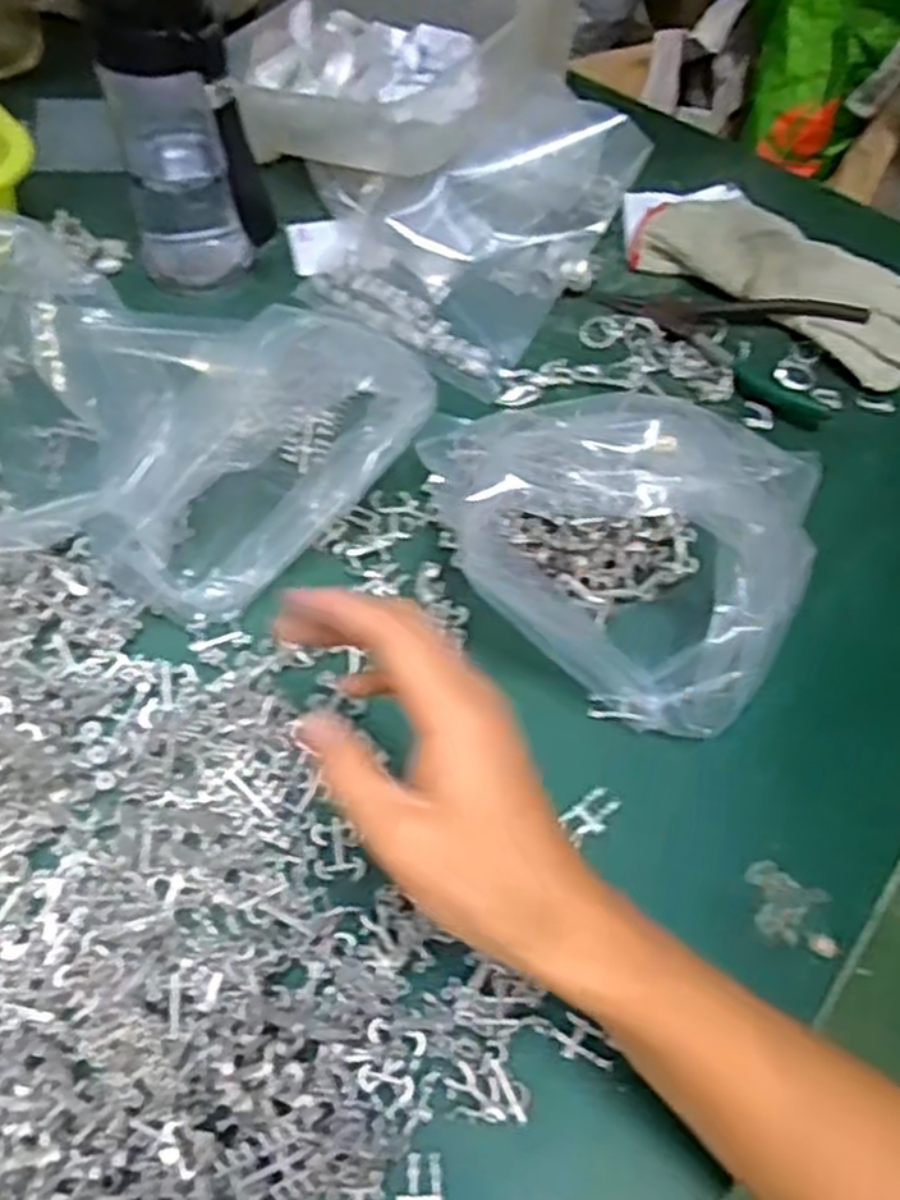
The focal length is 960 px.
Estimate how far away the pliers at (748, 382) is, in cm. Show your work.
Edges: (594, 296), (870, 317)
Physical size parallel to the image plane ≈ 16.8 cm
Size in the image = √((870 − 594)² + (317 − 296)²) = 277 px
Depth = focal length × physical size ÷ size in the image = 960 × 16.8 ÷ 277 = 58.2 cm
